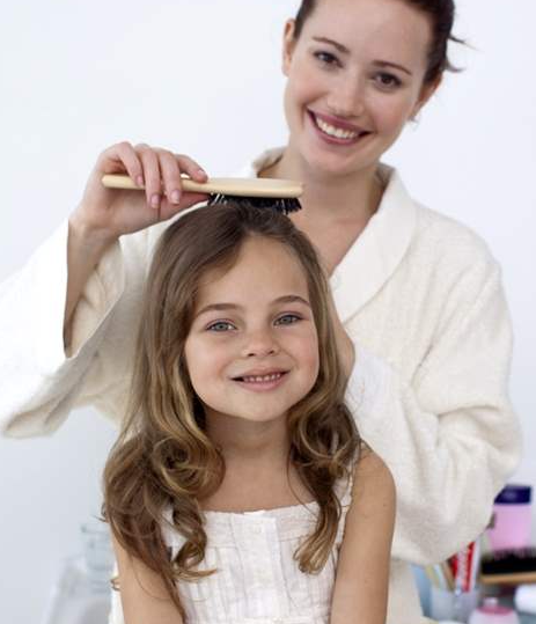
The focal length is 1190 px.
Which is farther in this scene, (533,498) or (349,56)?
(533,498)

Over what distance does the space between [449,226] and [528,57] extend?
1.98 ft

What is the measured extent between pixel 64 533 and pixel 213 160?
0.63 m

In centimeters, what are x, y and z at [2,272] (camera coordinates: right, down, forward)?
(-40, -6, 178)

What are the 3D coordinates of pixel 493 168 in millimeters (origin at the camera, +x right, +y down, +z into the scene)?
(355, -226, 1874)

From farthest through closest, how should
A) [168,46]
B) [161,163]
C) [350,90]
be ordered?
1. [168,46]
2. [350,90]
3. [161,163]

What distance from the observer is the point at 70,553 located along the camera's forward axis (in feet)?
6.15

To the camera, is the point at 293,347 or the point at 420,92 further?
the point at 420,92

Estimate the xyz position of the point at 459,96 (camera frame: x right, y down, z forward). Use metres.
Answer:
(0.30, -0.34, 1.85)

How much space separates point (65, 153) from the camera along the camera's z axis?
1768mm

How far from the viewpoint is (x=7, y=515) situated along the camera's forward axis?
72.5 inches

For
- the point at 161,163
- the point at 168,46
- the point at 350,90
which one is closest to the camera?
the point at 161,163

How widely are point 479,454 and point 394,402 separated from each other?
0.13 m

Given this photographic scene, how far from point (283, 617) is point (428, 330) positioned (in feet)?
1.22

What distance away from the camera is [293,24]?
4.42 feet

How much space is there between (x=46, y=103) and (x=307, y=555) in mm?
909

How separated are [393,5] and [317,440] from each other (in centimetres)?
46

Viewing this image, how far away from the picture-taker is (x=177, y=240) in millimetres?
1130

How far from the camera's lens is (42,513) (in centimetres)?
185

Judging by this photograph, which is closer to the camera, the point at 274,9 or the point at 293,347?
the point at 293,347

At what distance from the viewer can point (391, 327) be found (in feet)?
4.30

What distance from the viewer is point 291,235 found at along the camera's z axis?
1136 mm

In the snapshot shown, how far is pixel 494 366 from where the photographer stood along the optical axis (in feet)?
4.28
